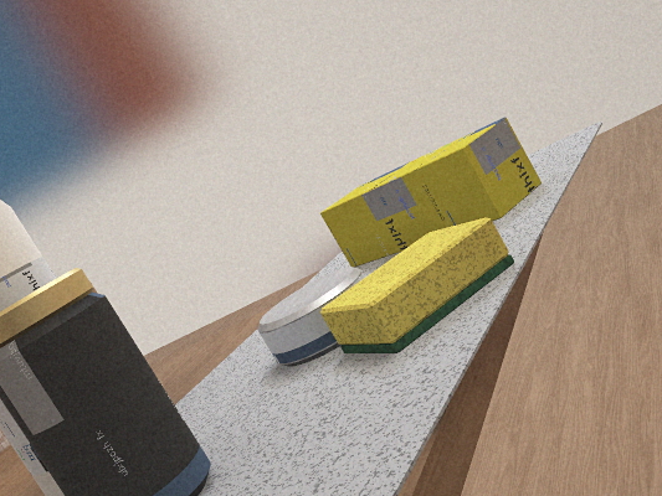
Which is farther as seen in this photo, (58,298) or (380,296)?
(380,296)

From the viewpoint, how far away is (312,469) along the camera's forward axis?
1.121 ft

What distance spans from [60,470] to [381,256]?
16.13 inches

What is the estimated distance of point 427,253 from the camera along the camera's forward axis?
0.47m

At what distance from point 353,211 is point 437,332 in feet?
0.98

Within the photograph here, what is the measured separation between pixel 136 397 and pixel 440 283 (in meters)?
0.18

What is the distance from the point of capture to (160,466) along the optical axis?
1.214 feet

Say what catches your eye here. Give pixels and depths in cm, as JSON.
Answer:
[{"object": "can", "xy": [303, 319], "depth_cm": 50.4}, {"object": "jar", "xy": [92, 409], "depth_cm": 35.8}, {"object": "box", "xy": [434, 194], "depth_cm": 64.0}, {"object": "sponge", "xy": [417, 288], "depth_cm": 44.1}]

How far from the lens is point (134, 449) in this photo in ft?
1.20

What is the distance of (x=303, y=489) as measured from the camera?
0.33 meters

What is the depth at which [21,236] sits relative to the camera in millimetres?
446

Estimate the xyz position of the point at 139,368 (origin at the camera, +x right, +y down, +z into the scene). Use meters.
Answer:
(-0.097, 0.062, 0.383)

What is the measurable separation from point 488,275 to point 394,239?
237 millimetres

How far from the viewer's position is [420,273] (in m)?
0.44

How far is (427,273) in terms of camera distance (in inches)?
17.55

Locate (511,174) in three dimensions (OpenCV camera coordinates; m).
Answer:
(0.143, -0.059, 0.627)
